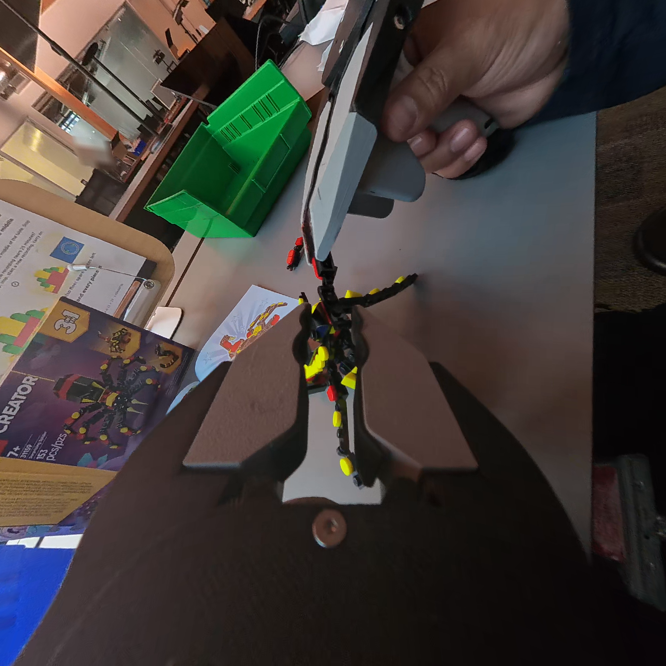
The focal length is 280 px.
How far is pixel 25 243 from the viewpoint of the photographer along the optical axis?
1.126ft

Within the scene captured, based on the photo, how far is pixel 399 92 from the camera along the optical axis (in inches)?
5.31

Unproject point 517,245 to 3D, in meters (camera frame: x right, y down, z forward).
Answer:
(0.107, -0.051, 0.162)

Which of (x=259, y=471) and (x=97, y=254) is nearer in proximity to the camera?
(x=259, y=471)

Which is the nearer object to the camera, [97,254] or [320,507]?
[320,507]

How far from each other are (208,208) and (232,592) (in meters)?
0.400

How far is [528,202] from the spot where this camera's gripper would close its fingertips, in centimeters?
13.7

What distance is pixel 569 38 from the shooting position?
138 millimetres

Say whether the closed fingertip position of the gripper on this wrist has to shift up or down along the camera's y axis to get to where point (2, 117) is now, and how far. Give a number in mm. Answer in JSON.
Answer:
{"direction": "up", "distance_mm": 3556}

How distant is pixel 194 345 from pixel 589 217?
0.402 m

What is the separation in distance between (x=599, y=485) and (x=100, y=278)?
0.504 meters

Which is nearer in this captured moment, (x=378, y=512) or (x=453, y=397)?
(x=378, y=512)

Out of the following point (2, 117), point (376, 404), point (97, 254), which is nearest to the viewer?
point (376, 404)

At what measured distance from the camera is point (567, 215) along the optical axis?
0.500 feet

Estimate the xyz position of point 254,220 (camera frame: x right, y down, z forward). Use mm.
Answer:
(-111, -160, 396)

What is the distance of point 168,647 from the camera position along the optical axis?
38 millimetres

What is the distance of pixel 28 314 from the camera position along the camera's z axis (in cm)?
32.9

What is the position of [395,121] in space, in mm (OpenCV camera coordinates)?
(30, -103, 136)

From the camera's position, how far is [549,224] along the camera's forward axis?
156 millimetres

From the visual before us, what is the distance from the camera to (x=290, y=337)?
10.5 cm

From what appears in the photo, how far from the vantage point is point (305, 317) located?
4.72 inches

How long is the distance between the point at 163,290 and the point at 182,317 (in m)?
0.063

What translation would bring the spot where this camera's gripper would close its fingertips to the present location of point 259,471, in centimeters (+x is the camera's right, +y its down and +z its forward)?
(-1.7, 4.7, -8.7)

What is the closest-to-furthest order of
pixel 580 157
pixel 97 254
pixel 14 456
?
pixel 580 157 → pixel 14 456 → pixel 97 254

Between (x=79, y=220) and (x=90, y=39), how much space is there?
23.415ft

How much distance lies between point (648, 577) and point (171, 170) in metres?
0.737

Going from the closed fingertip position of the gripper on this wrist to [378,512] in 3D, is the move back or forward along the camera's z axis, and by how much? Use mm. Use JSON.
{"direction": "back", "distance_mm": 100}
